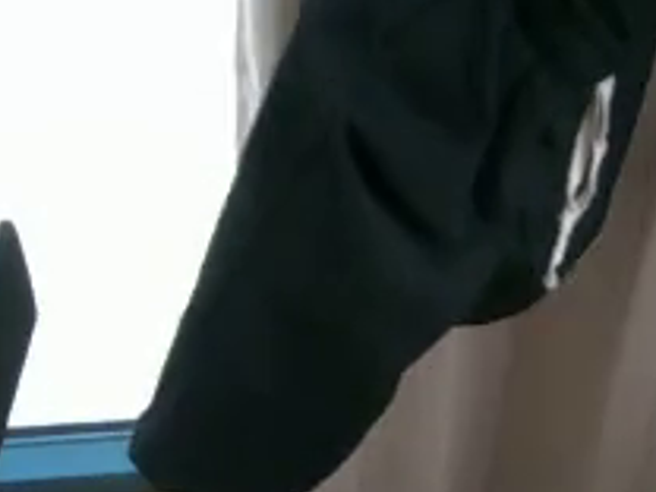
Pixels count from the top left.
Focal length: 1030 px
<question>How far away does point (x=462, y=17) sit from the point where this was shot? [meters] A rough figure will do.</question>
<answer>0.54</answer>
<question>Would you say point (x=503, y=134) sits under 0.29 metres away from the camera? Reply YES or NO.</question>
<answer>NO.</answer>
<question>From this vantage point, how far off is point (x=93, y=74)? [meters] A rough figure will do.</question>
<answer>1.15</answer>
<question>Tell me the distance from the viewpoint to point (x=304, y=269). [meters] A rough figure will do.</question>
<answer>0.54</answer>
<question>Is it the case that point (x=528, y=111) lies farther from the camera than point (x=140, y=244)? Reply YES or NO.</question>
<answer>NO.</answer>
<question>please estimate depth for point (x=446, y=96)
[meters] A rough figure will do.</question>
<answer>0.55</answer>
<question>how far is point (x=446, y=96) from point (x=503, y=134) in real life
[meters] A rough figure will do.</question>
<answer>0.07</answer>
